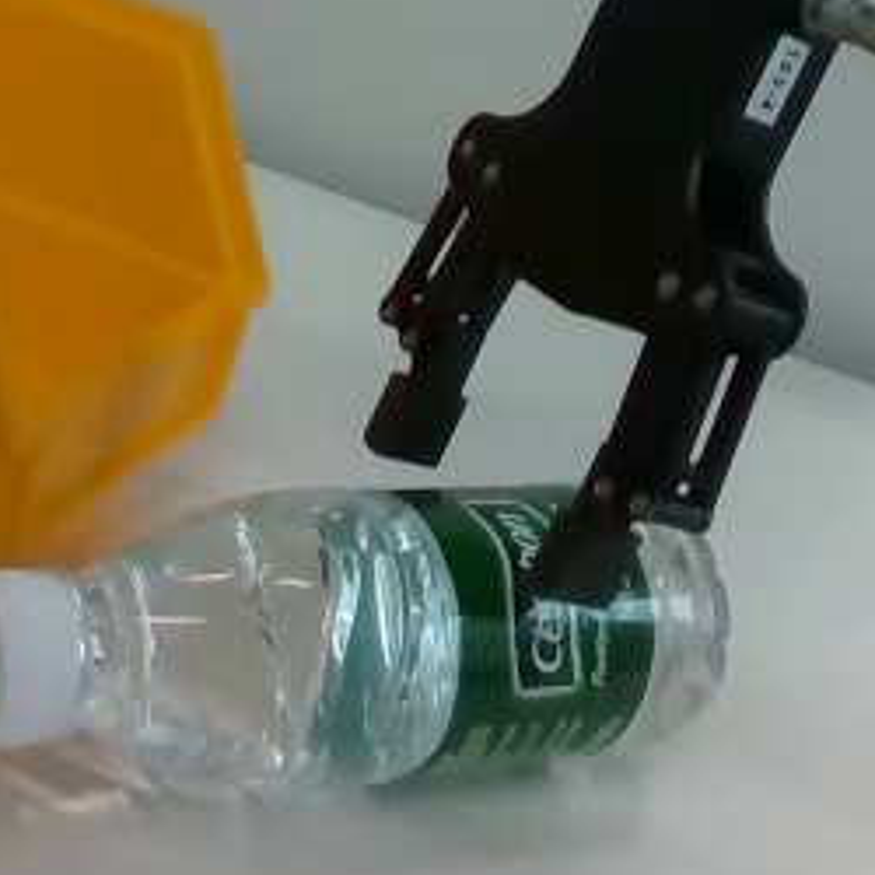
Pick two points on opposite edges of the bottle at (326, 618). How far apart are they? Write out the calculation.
Real span ≈ 5.8 cm
Endpoints: (318, 493), (339, 786)
Apparent span = sqrt((339 - 318)^2 + (786 - 493)^2) = 294 px
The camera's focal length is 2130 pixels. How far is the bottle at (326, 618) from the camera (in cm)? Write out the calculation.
Distance = focal length * real span / apparent span = 2130 * 5.8 / 294 = 42.0 cm
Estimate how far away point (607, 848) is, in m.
0.459
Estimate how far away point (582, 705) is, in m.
0.448
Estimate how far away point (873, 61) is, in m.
0.824
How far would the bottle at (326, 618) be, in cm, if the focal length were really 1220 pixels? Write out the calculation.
Distance = focal length * real span / apparent span = 1220 * 5.8 / 294 = 24.1 cm
